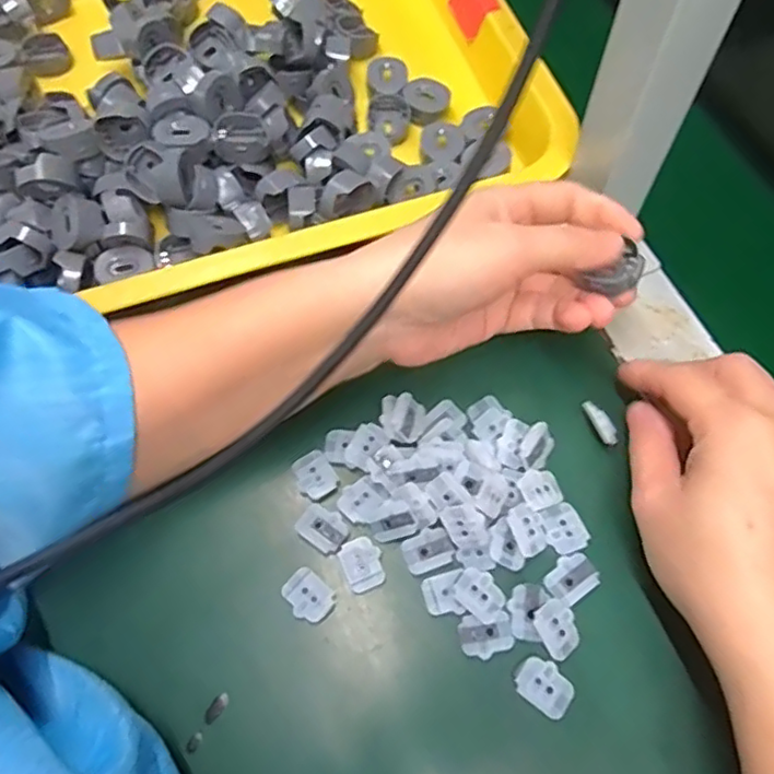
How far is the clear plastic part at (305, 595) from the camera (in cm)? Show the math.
Edge pixels: (289, 578), (326, 616)
Real size ≈ 2.2 cm
Size in the image = sqrt((326 - 289)^2 + (616 - 578)^2) = 53 px
Focal length ≈ 650 px
Distance from the camera = focal length * real size / size in the image = 650 * 2.2 / 53 = 27.0 cm
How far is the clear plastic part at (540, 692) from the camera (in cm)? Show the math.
Edge pixels: (518, 667), (568, 707)
Real size ≈ 2.6 cm
Size in the image = sqrt((568 - 518)^2 + (707 - 667)^2) = 64 px
Distance from the camera = focal length * real size / size in the image = 650 * 2.6 / 64 = 26.4 cm
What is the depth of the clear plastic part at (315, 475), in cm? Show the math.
Edge pixels: (302, 456), (327, 496)
Real size ≈ 2.1 cm
Size in the image = sqrt((327 - 302)^2 + (496 - 456)^2) = 47 px
Distance from the camera = focal length * real size / size in the image = 650 * 2.1 / 47 = 29.0 cm
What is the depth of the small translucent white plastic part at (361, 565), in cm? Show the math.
Edge pixels: (352, 540), (373, 589)
Real size ≈ 2.3 cm
Size in the image = sqrt((373 - 352)^2 + (589 - 540)^2) = 53 px
Distance from the camera = focal length * real size / size in the image = 650 * 2.3 / 53 = 28.2 cm
